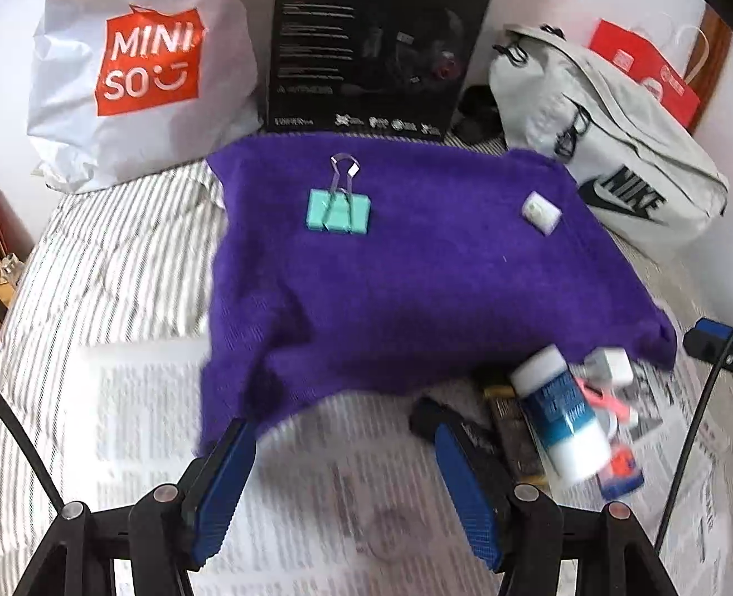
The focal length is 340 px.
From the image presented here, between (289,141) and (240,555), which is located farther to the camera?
(289,141)

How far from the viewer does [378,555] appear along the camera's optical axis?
0.13 m

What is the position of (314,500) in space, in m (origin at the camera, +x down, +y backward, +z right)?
(0.094, -0.139, -0.024)

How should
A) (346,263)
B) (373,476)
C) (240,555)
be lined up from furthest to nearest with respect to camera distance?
(346,263), (373,476), (240,555)

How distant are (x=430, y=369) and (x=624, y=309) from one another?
0.746ft

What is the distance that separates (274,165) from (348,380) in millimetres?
187

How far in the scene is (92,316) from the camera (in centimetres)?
17.3

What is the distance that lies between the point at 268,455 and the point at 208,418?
47 millimetres

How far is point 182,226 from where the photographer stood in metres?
0.23

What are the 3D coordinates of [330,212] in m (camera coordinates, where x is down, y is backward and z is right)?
(-0.061, -0.238, -0.025)

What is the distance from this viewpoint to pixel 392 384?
0.551ft

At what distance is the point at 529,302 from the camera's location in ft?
0.78

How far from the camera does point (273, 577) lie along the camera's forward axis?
0.363ft

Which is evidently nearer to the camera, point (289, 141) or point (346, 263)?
point (346, 263)

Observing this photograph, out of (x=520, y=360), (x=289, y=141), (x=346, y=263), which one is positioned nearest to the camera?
(x=520, y=360)

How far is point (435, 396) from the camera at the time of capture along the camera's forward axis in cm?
18.2

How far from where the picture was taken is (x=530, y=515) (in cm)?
6.0

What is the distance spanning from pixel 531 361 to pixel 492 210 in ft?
0.58

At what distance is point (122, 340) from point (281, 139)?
0.647 ft

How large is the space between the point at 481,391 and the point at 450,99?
0.33 m

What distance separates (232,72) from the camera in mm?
236

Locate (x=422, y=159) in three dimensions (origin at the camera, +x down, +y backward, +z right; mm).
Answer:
(-129, -296, 53)

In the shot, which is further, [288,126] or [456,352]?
[288,126]
